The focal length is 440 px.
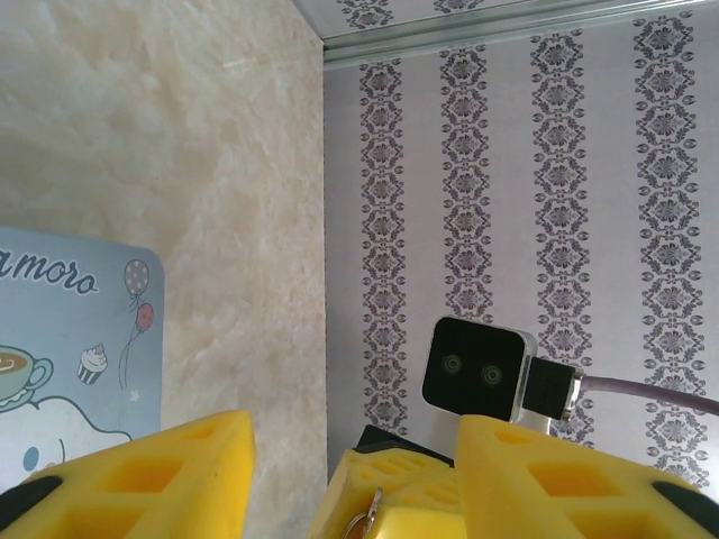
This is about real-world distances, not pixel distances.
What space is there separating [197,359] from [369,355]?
38.8cm

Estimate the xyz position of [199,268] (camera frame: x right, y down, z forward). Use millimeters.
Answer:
(-130, -4, 375)

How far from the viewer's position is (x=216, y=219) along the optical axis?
40.1 cm

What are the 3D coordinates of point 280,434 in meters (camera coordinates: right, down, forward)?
(-0.083, 0.186, 0.510)

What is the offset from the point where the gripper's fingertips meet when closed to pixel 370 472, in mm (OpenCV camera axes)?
(5, 25, 38)

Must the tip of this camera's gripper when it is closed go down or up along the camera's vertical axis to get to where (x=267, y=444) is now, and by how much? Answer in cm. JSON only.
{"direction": "down", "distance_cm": 15.3}

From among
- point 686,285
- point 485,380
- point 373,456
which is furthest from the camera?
point 686,285

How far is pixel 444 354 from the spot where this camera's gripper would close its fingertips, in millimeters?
112

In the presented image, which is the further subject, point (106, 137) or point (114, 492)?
point (106, 137)

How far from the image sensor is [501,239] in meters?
0.665

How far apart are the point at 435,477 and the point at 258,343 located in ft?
1.145

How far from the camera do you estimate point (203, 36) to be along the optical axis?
0.387 m

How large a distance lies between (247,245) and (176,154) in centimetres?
12.6

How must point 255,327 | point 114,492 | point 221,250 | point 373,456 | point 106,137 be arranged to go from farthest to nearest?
point 255,327
point 221,250
point 106,137
point 373,456
point 114,492

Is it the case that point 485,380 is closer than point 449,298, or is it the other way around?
point 485,380

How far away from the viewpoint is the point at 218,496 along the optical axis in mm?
72

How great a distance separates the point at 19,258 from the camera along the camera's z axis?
0.155 meters

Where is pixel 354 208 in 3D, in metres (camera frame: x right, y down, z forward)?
(0.004, -0.107, 0.733)

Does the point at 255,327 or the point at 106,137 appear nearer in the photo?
the point at 106,137

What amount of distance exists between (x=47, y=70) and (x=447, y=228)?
548 mm

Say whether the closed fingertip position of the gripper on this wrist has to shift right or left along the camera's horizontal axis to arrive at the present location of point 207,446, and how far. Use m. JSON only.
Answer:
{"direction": "left", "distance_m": 0.025}

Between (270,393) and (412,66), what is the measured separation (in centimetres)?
55.0

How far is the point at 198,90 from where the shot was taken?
379mm

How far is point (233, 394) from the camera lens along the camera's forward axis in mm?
419

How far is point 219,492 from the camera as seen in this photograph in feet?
0.238

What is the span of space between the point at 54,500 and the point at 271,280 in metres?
0.445

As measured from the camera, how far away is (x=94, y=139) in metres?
0.276
